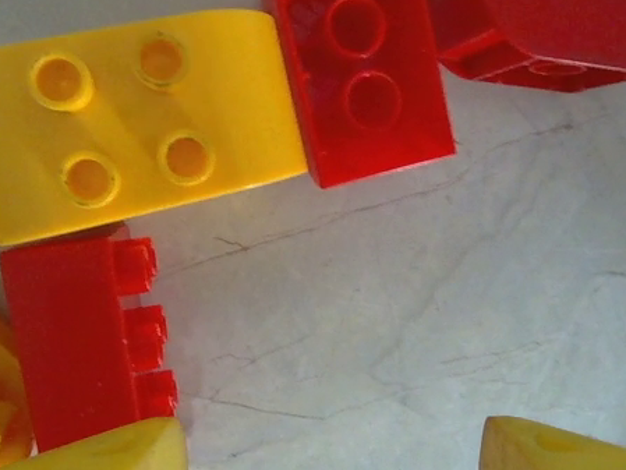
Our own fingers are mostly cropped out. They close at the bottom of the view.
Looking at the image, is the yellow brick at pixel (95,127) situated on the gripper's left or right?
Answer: left
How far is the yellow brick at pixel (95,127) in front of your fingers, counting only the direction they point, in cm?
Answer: approximately 2.1cm
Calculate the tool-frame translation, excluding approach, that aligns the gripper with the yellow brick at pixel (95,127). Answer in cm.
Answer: left by 3.9cm and up by 5.0cm
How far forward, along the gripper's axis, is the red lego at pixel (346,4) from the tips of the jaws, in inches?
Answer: approximately 2.2in
